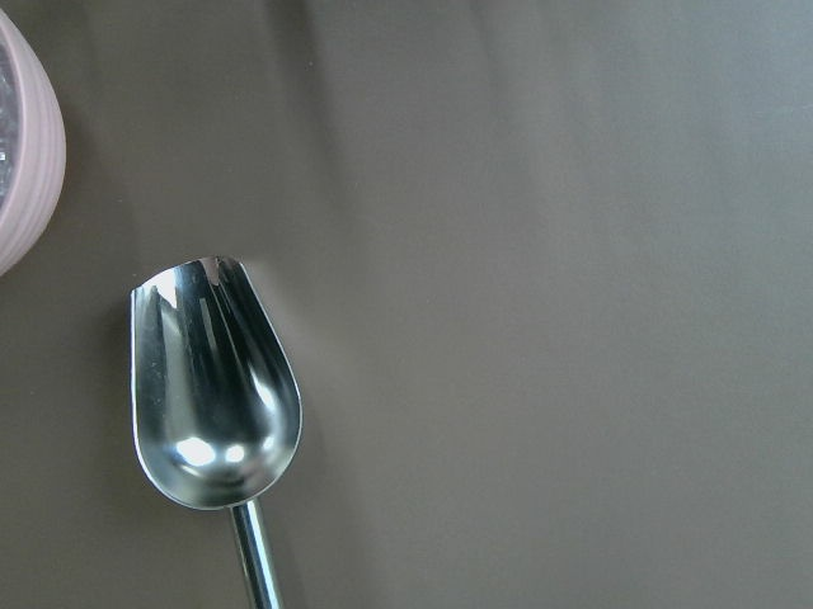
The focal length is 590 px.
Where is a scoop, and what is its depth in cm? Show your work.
Pixel: (216, 393)
Opposite edges: (134, 432), (300, 432)
Size in pixels = 300 − 134 = 166 px
Actual size ≈ 9.6 cm
Distance from the camera = focal length × actual size / size in pixels = 590 × 9.6 / 166 = 34.1 cm
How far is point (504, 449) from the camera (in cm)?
37.3
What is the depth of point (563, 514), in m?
0.37
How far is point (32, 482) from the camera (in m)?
0.37
